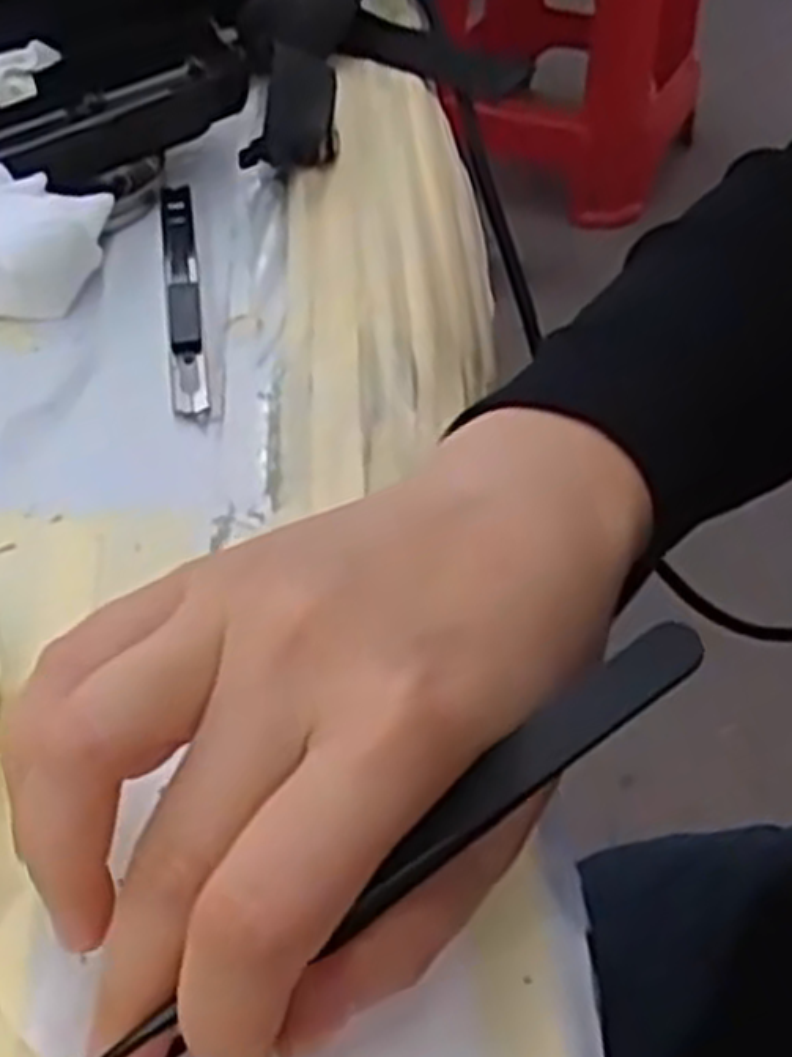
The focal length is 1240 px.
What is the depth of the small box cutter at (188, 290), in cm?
40.4
